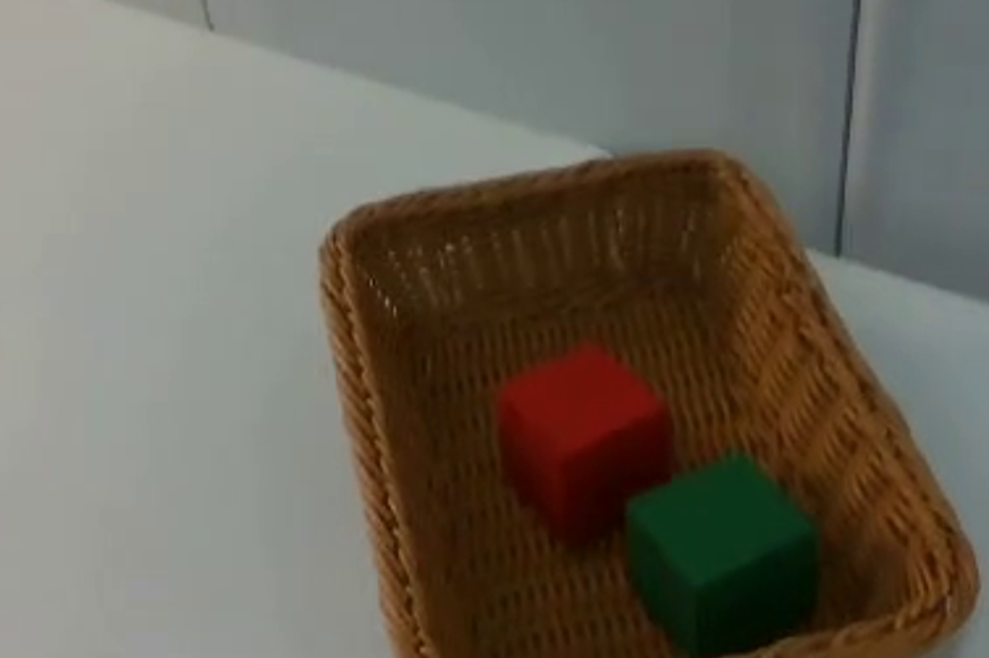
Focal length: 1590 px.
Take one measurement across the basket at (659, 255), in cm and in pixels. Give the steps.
Actual size: about 19.3 cm
Edge pixels: (368, 517), (879, 390)
Size in pixels = sqrt((879 - 368)^2 + (517 - 390)^2) = 527 px
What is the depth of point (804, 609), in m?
0.571
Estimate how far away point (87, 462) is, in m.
0.681
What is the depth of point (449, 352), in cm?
70.3
